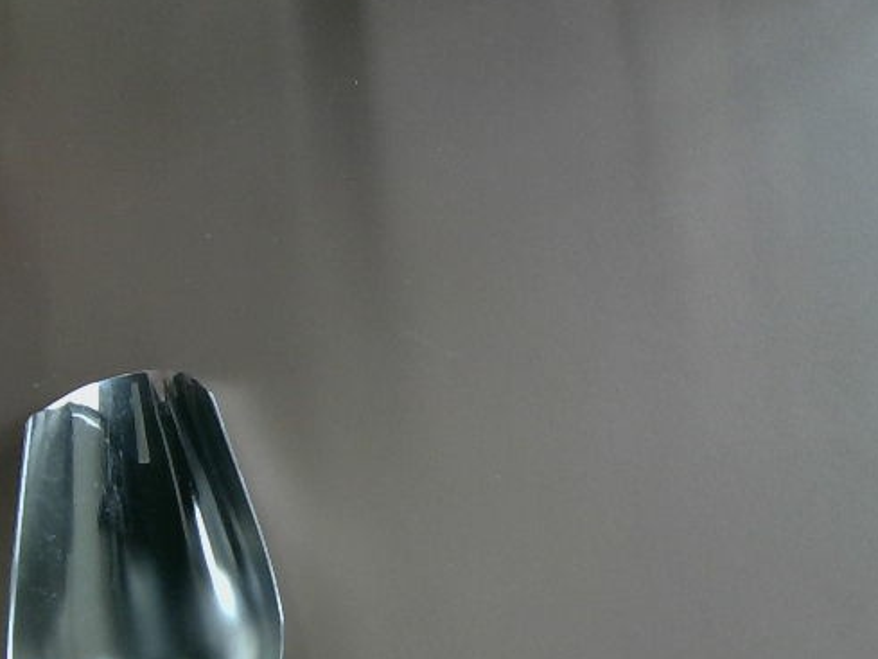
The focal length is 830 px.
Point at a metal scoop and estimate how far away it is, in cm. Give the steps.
Location: (144, 629)
Endpoints: (10, 589), (279, 604)
Size in pixels = sqrt((279 - 10)**2 + (604 - 589)**2) = 269 px
Physical size ~ 9.5 cm
Distance = focal length * physical size / size in pixels = 830 * 9.5 / 269 = 29.3 cm
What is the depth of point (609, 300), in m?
0.328
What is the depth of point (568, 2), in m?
0.324
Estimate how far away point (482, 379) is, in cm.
32.8
